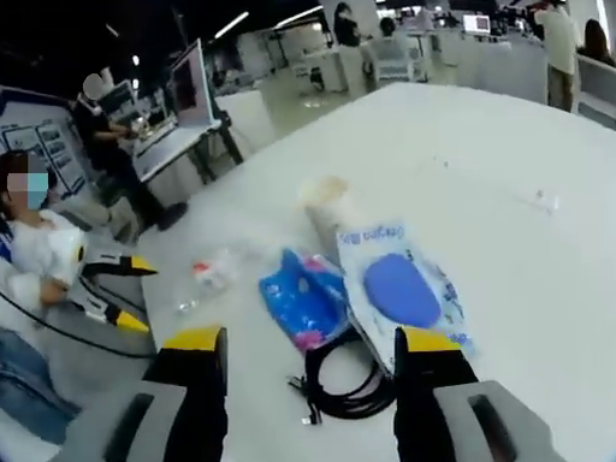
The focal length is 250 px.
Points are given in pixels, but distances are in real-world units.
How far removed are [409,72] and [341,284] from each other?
3.02 metres

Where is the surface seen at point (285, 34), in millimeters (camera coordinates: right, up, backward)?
(-407, 3655, -3684)

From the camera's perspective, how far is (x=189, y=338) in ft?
0.29

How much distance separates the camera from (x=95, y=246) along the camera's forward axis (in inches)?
11.88

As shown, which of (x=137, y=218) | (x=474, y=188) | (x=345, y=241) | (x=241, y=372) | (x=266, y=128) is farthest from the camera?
(x=266, y=128)

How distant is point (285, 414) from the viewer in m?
0.22

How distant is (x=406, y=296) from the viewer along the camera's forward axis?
246 mm

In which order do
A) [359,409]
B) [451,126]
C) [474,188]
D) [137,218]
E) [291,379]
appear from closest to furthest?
[359,409] < [291,379] < [474,188] < [451,126] < [137,218]

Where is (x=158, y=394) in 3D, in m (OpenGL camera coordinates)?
(-0.042, -0.047, -0.052)

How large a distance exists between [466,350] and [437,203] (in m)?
0.26

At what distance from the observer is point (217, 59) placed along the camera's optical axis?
12.492 feet

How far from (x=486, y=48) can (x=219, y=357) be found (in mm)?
1314

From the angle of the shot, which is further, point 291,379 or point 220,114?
point 220,114

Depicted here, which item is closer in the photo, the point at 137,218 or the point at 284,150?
the point at 284,150

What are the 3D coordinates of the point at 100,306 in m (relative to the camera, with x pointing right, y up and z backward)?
(-0.287, -0.111, -0.254)

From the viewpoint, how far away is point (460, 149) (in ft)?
1.51

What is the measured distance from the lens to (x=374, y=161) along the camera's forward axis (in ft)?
1.70

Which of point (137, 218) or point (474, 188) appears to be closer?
point (474, 188)

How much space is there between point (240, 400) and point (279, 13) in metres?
5.25

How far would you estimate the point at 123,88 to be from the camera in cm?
305.8

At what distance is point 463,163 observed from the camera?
426 millimetres

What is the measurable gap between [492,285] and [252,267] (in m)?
0.35

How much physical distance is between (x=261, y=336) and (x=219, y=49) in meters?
5.18
